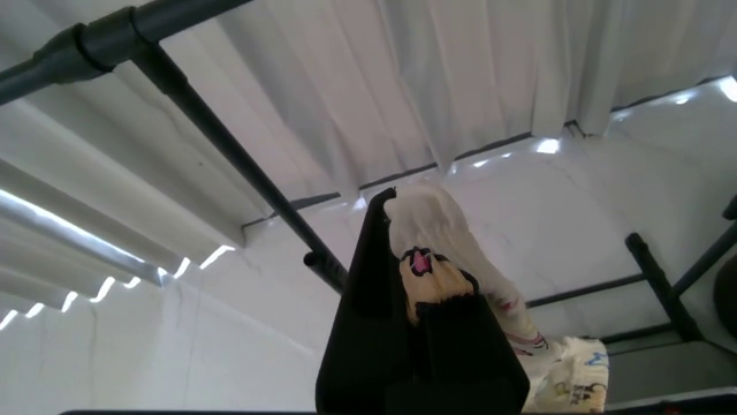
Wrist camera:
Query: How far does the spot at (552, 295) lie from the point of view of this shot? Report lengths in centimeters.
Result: 111.1
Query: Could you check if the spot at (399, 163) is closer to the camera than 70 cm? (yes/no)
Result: no
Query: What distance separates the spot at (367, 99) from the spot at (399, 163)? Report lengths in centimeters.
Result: 33.0
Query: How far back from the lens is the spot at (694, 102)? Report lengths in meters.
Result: 1.287
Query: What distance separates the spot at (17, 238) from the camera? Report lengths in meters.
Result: 1.367
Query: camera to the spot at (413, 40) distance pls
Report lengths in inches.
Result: 42.6
